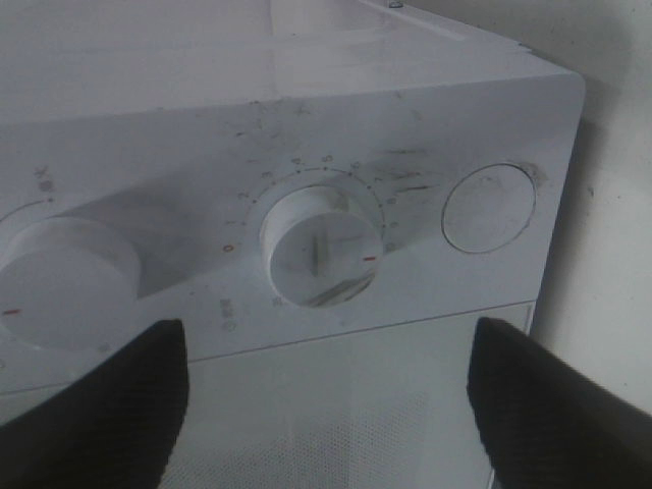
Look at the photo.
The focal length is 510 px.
What two moves in the plane normal to the approach direction would put the TCP in line with the flat round button seen at (488, 209), in centimeters?
Answer:
5.9cm right and 1.3cm up
What is the projected distance from the fingertips to the flat round button seen at (488, 209) along the approach direction, in centimeters?
Answer:
6.8cm
